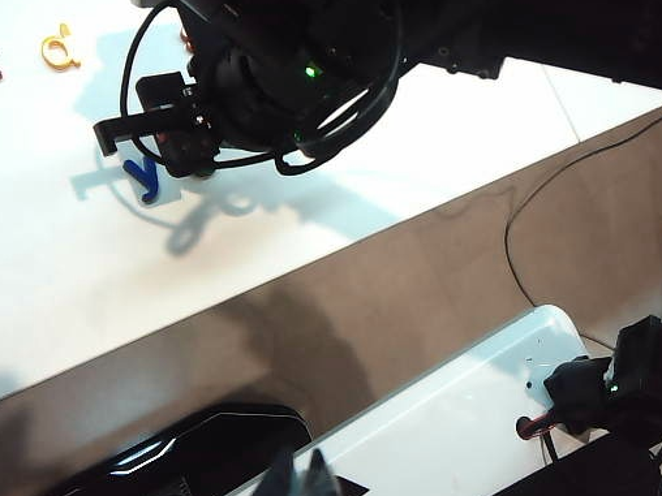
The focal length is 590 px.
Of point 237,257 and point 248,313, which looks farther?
point 248,313

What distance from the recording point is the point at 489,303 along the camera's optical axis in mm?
1447

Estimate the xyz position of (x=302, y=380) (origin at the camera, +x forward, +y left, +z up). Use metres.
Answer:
(1.221, 0.057, -0.272)

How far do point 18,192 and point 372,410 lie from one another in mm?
301

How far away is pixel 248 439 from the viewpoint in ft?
3.500

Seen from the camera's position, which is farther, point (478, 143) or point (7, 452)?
point (7, 452)

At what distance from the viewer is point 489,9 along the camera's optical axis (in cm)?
19.3

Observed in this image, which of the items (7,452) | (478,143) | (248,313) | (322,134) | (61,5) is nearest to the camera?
(322,134)

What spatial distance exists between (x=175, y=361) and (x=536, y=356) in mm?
772

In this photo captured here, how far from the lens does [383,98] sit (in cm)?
23.3

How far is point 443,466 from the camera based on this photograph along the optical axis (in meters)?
0.480

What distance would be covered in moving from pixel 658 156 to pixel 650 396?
1689 mm

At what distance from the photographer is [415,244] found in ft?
4.599

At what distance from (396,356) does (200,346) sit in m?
0.431

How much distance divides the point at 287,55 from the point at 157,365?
96.7 centimetres

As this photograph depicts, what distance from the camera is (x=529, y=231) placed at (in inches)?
61.06

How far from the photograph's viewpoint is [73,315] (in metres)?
0.397

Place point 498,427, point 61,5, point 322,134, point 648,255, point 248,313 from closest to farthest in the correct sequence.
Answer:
1. point 322,134
2. point 61,5
3. point 498,427
4. point 248,313
5. point 648,255

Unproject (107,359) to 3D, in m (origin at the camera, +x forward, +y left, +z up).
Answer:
(1.090, 0.400, -0.201)

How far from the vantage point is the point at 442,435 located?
0.486 m

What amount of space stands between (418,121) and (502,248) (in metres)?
1.029

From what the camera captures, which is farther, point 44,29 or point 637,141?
point 637,141

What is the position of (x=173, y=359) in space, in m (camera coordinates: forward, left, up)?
(1.133, 0.294, -0.210)
